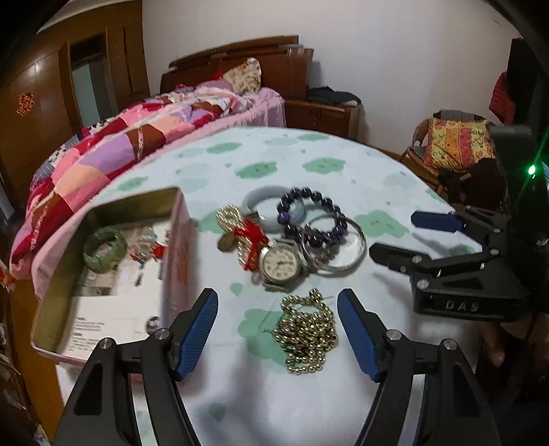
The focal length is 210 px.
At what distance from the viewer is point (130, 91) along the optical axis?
6.683 ft

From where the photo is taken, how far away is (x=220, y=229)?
23.0 cm

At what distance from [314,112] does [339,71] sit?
0.526 meters

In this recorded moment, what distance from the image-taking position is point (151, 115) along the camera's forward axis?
3.013ft

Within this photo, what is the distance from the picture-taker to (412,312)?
0.143m

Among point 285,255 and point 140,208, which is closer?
point 285,255

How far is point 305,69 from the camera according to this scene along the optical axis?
50.35 inches

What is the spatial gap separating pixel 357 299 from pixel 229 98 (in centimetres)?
142.3

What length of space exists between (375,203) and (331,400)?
0.226m

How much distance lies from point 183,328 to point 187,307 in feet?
0.299

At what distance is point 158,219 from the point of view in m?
0.241

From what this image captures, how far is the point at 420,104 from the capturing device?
116.3cm

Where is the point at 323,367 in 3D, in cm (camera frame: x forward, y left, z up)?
(12.5, -3.3, -9.1)

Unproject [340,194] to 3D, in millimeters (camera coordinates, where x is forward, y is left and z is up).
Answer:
(267, -84, 56)

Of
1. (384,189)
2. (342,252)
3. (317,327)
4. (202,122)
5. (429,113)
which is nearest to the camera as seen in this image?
(317,327)

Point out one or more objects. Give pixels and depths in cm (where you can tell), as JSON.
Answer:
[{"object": "green bangle", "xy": [105, 244]}, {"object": "pale bangle", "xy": [266, 202]}, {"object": "dark bead bracelet", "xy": [314, 220]}, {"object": "silver bangle", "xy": [335, 244]}, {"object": "watch", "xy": [280, 264], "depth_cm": 17.6}, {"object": "table", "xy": [343, 178], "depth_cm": 29.1}]

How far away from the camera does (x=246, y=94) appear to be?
136.0 centimetres

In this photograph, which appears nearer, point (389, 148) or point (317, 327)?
point (317, 327)
